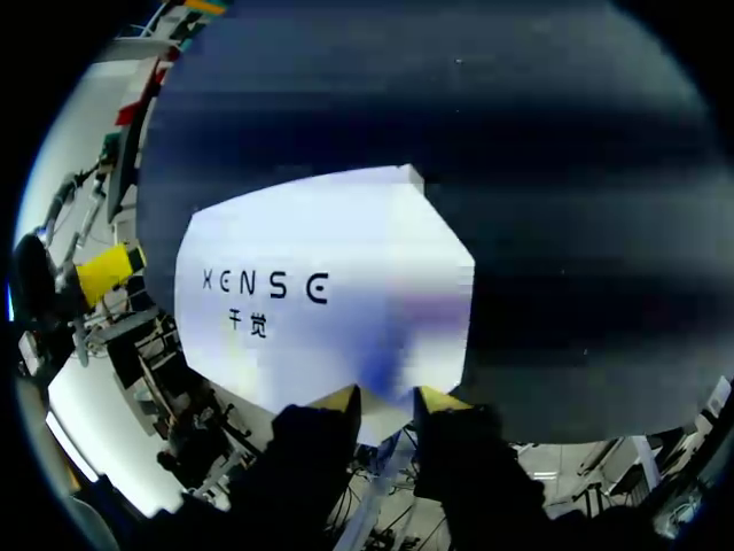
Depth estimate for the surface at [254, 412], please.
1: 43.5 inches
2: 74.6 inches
2

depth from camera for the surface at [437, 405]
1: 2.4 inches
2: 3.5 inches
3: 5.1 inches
2

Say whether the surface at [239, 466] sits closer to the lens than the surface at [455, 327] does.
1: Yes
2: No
2

